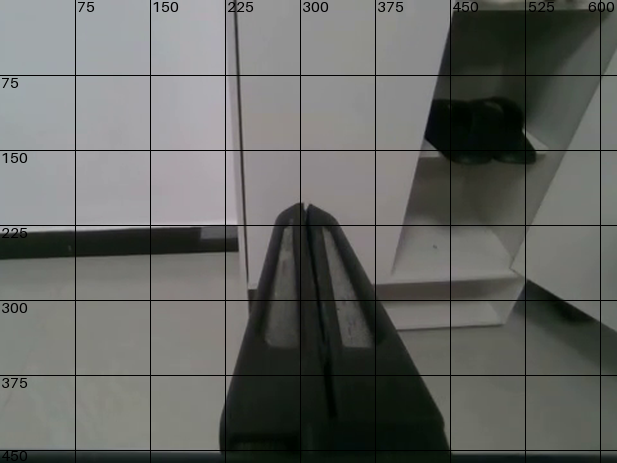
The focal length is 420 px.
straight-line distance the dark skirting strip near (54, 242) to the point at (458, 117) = 81.8 centimetres
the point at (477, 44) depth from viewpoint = 76.1 centimetres
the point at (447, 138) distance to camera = 66.3 centimetres
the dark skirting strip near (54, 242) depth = 85.3 centimetres
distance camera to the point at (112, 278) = 84.9 centimetres
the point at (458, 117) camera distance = 70.6 centimetres
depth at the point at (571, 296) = 68.5 centimetres
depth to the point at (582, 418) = 71.4 centimetres
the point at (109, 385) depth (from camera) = 67.4 centimetres
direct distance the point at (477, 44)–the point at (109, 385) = 85.3 centimetres
